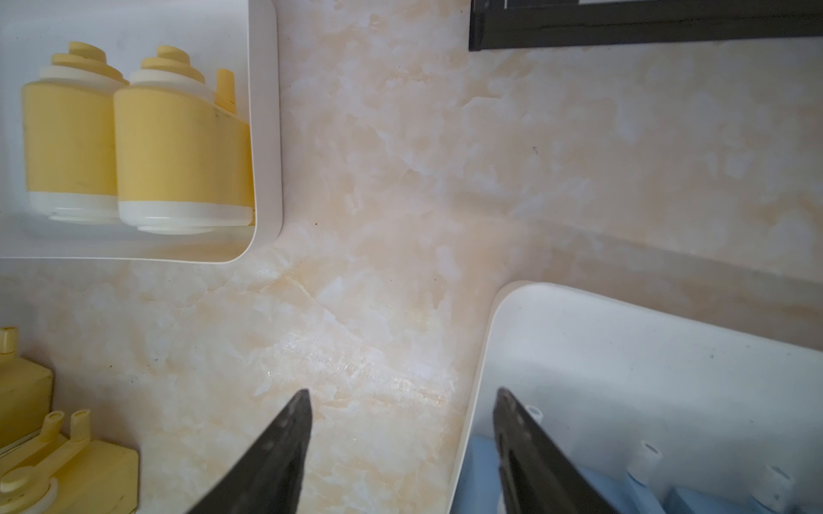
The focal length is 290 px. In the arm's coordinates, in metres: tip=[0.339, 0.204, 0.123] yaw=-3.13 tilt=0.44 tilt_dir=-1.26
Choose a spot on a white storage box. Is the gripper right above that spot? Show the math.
White storage box: pixel (224, 31)
Spot straight below the gripper: (426, 317)
Offset right in the picture ≈ -0.151 m
Offset up in the picture ≈ 0.195 m
Picture right, in the arm's axes = (cos(yaw), sin(yaw)) = (cos(-3.13), sin(-3.13)) = (-1.000, -0.012)
Picture up, in the arm's axes = (-sin(yaw), cos(yaw)) = (0.012, -1.000)
Move = offset right × picture right + offset up × picture up = -0.151 × (-1.000, -0.012) + 0.195 × (0.012, -1.000) = (0.153, -0.193) m
Goal = tip + move = (0.339, 0.204) + (0.153, -0.193) = (0.492, 0.011) m
Length of the move = √(0.153² + (-0.193)²) = 0.246 m
Lined up (within 0.02 m)? 0.246 ≥ 0.02, so no
